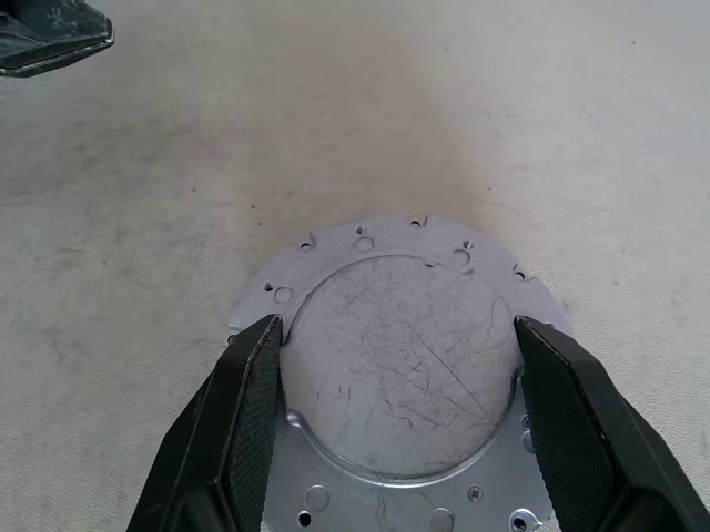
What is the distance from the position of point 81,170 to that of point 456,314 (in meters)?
0.14

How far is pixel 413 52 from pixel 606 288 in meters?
0.13

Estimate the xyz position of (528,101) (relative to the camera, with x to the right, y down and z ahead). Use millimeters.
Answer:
(72, -66, 175)

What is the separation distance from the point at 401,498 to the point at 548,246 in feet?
0.30

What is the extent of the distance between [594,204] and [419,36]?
0.363 feet

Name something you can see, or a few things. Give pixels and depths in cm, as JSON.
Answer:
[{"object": "lid", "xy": [393, 360], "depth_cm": 9.7}]

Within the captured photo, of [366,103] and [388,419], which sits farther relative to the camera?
[366,103]

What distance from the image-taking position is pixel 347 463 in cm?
8.8

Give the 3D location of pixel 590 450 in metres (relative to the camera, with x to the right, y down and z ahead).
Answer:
(0.038, 0.029, 0.068)

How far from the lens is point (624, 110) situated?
171 millimetres

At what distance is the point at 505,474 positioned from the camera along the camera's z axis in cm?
8.9

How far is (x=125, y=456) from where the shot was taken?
0.10 m

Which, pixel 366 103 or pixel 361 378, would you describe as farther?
pixel 366 103

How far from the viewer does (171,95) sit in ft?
0.59

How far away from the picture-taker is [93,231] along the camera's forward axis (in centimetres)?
14.0

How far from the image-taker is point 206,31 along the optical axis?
0.665 feet

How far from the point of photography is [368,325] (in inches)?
4.01

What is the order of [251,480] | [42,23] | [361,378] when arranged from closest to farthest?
[251,480] → [361,378] → [42,23]
